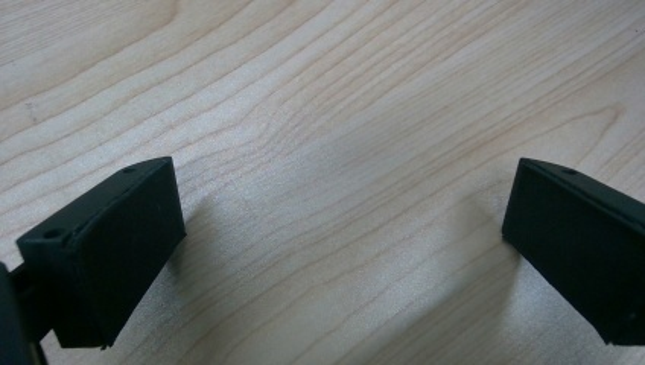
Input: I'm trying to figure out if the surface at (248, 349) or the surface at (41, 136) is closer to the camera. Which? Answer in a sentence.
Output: Of the surface at (248, 349) and the surface at (41, 136), nearest the camera position is the surface at (248, 349).
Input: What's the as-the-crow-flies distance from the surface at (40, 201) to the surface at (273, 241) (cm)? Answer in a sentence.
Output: Between the surface at (40, 201) and the surface at (273, 241), the distance is 7.0 cm.
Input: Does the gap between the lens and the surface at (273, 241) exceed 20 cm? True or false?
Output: false
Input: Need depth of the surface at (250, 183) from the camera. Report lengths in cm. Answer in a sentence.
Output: The z-distance from the camera to the surface at (250, 183) is 10.0 cm.
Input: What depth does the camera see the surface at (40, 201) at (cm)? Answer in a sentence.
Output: From the viewpoint of this photo, the surface at (40, 201) is 9.7 cm away.
